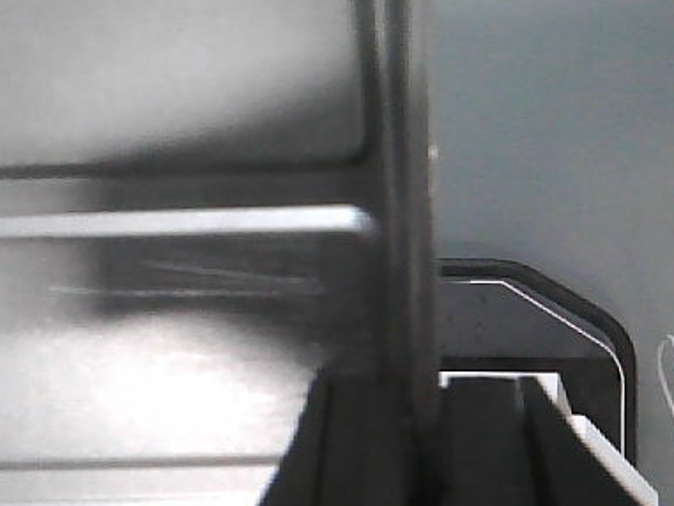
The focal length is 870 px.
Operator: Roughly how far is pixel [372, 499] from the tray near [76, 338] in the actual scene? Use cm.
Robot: 6.4 centimetres.
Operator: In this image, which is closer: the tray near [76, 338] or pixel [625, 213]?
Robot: The tray near [76, 338].
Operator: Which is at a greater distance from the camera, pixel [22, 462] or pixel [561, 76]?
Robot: Pixel [561, 76].
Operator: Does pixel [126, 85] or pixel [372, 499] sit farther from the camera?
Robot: Pixel [126, 85].
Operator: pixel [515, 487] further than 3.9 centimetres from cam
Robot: Yes.
